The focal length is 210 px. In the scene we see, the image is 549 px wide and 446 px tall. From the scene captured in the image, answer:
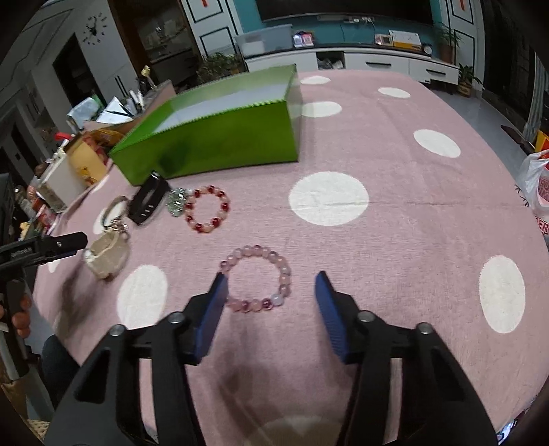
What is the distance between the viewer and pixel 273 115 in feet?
0.602

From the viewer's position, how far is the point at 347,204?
0.175 metres

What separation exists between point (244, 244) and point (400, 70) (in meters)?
2.043

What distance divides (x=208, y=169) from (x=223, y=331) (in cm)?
19.4

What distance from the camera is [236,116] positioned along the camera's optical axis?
188 millimetres

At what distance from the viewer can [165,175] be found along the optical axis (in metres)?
0.268

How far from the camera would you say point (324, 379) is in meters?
0.099

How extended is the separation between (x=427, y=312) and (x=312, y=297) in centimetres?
8.4

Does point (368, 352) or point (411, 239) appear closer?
point (368, 352)

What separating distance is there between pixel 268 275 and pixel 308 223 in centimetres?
5.4

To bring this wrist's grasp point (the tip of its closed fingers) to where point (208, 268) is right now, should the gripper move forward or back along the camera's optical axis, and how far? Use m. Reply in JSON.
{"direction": "forward", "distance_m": 0.039}

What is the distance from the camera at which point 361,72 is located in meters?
0.412

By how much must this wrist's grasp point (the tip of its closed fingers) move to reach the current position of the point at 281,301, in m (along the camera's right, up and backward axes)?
(0.006, -0.017, -0.008)

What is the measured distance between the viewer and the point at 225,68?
5.180ft

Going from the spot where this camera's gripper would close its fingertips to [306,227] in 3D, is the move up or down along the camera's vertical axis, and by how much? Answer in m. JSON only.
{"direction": "up", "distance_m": 0.032}

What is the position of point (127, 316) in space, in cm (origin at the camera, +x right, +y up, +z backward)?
(-13.8, -8.9, -15.3)

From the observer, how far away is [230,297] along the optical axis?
0.481ft

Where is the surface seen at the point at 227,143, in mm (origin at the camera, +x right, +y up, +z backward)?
(-48, 87, -217)

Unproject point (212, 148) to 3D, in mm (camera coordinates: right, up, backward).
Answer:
(-67, 84, -224)

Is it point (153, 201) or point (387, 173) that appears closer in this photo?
point (387, 173)

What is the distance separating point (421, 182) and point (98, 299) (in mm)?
375

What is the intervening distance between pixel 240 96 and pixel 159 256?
322mm

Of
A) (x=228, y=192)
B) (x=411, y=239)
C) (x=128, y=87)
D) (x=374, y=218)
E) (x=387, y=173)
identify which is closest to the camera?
(x=411, y=239)

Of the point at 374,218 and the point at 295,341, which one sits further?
the point at 374,218

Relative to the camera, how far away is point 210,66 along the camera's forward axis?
152.0 cm

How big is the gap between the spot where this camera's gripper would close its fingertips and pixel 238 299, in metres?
0.035

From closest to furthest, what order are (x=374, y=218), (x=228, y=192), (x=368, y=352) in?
(x=368, y=352) → (x=374, y=218) → (x=228, y=192)
